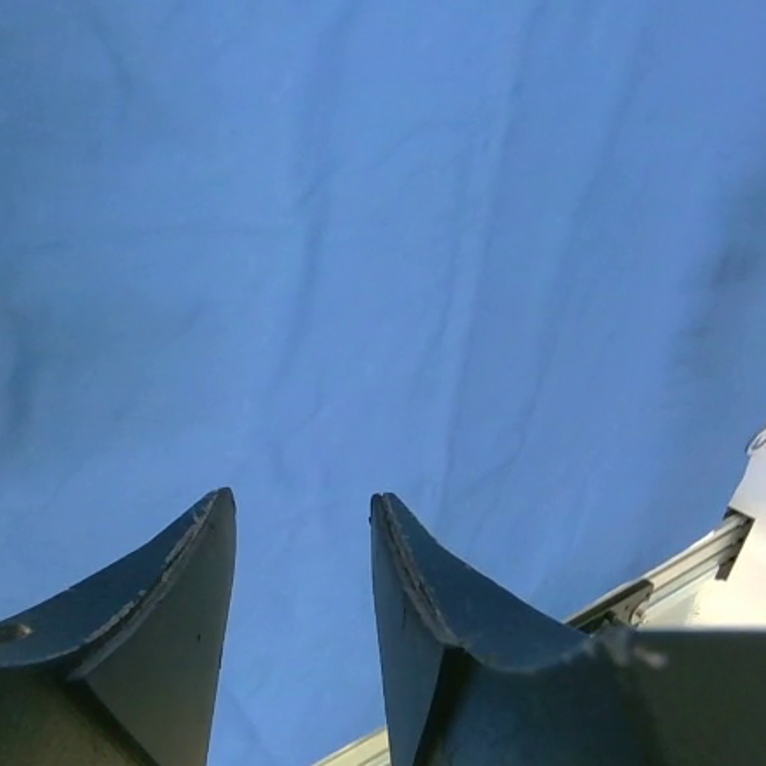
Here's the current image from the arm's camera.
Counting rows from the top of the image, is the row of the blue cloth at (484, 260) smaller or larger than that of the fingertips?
Smaller.
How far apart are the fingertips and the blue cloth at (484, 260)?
25.8 centimetres.
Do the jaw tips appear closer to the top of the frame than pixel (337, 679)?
Yes.
